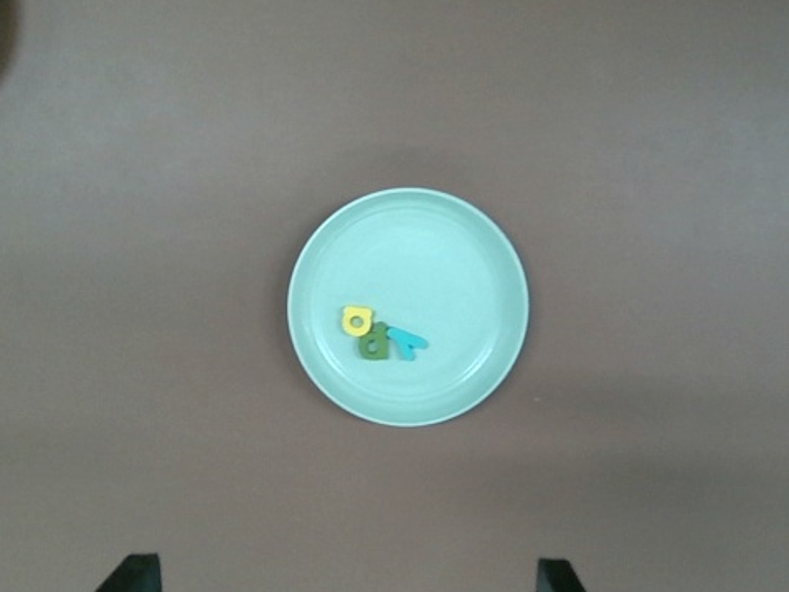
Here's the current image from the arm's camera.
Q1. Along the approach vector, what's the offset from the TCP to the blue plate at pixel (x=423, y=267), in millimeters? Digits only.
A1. 388

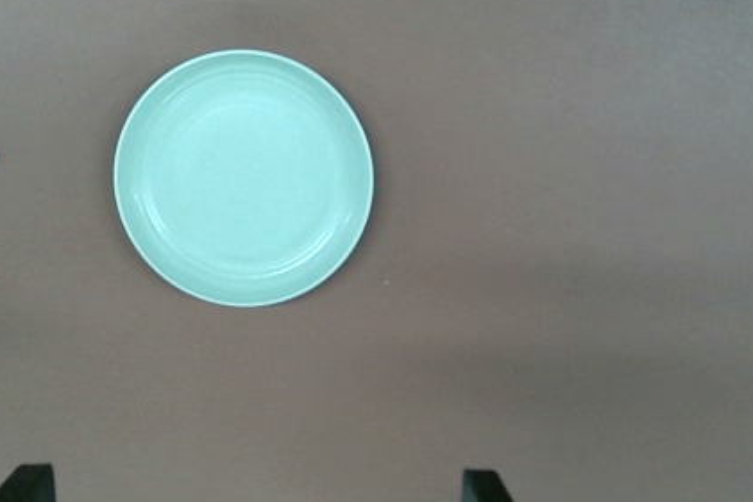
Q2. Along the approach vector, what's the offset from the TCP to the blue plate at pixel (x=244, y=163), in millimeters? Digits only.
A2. 395

